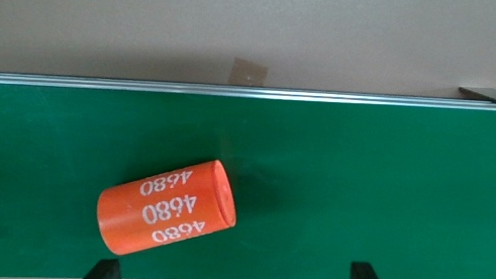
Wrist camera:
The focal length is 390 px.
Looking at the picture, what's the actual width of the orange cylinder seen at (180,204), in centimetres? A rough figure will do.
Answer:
4 centimeters
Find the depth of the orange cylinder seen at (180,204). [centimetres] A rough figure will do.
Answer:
24 centimeters
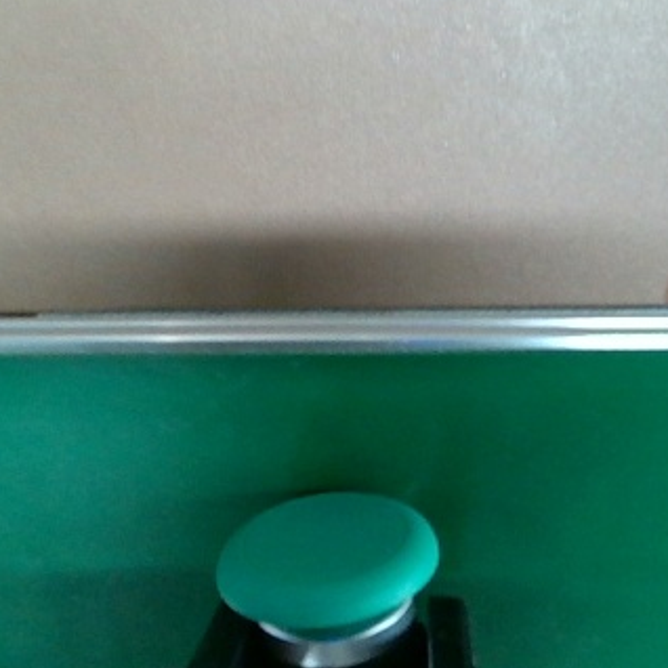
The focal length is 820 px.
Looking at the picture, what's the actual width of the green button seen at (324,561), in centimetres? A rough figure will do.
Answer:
4 centimeters
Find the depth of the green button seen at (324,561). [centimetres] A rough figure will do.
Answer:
14 centimeters
